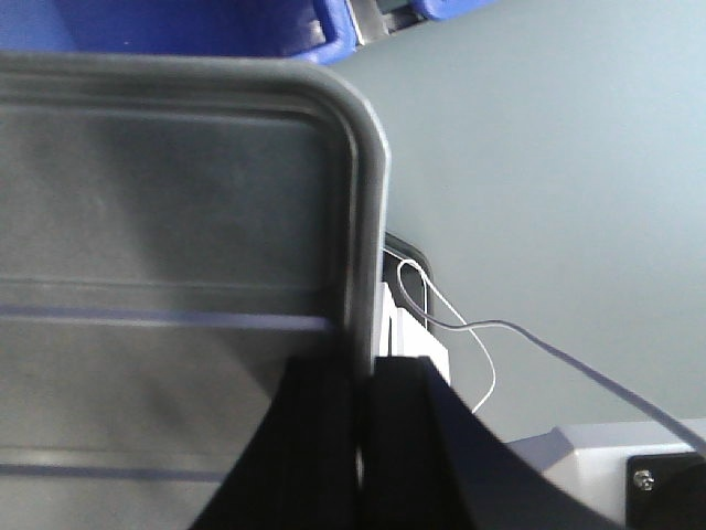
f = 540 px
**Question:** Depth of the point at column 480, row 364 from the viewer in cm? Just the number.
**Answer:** 130.0

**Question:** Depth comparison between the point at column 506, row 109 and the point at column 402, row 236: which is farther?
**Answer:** point at column 402, row 236

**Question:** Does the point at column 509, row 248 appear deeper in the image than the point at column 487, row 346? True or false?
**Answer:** False.

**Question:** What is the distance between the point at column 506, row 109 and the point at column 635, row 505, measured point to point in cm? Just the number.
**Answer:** 70.9

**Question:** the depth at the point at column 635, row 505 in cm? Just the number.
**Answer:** 35.1

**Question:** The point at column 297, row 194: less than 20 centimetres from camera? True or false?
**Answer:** True.

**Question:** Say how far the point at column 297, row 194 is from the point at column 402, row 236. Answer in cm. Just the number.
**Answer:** 114.7

